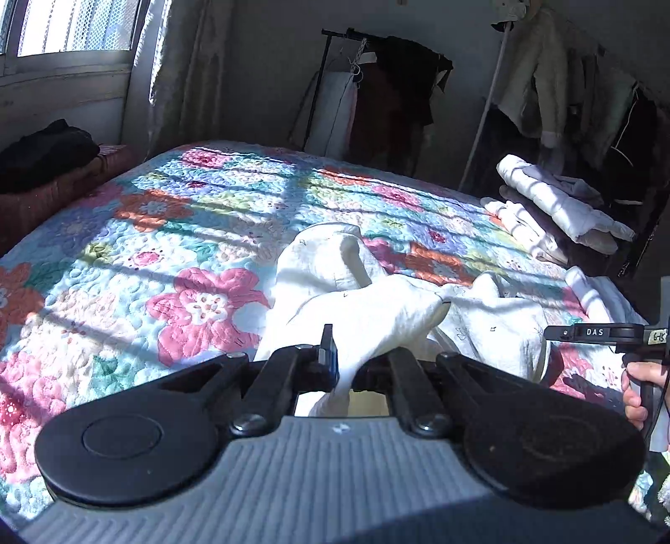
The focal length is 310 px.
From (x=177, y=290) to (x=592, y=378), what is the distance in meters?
0.689

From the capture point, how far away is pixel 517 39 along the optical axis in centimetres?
101.5

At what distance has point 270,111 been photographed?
1.342 meters

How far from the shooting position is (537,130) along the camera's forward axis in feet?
3.626

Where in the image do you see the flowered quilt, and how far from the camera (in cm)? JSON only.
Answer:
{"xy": [176, 234], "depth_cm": 47.1}

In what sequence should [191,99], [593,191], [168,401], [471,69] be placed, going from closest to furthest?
[168,401] → [593,191] → [191,99] → [471,69]

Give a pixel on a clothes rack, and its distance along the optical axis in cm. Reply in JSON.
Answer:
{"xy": [319, 89], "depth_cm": 125.9}

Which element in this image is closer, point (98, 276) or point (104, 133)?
point (98, 276)

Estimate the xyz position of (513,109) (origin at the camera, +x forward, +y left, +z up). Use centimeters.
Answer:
(109.4, -75.7, 64.7)

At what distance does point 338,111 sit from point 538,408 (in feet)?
4.284

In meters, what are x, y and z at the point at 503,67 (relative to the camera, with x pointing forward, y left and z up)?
(1.127, -0.783, 0.908)

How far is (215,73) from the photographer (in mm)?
1086

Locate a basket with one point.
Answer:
(42, 154)

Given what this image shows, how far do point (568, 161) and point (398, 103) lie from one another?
0.982m

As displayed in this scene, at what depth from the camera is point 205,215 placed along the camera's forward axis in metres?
0.545

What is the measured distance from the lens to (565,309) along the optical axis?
0.560m

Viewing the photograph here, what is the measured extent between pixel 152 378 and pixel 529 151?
1.622 metres

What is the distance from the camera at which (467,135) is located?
4.492 ft

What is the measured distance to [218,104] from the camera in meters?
1.180

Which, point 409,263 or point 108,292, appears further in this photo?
point 409,263
